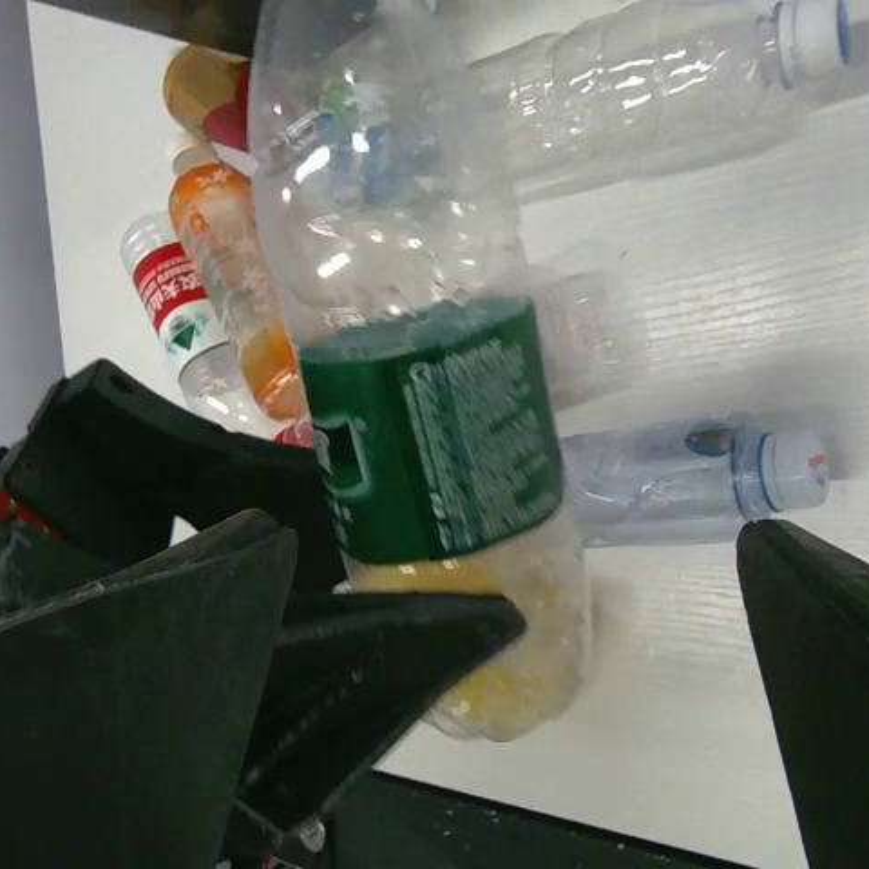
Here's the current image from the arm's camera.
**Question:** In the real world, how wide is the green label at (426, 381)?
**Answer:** about 0.061 m

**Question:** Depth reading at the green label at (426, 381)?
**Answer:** about 0.185 m

